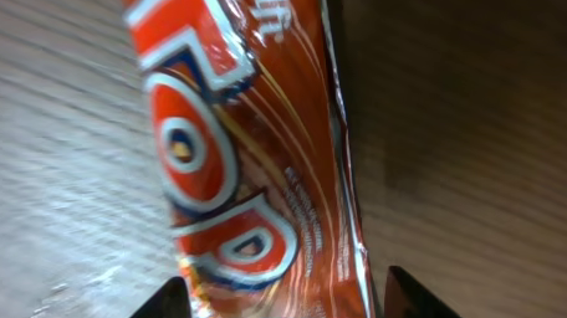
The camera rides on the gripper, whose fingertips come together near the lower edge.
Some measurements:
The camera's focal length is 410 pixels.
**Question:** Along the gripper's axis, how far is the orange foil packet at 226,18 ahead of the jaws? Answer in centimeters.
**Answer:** 1.5

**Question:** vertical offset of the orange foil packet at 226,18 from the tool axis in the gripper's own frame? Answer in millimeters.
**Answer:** up by 63

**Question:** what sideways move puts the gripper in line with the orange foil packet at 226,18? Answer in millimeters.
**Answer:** left by 10

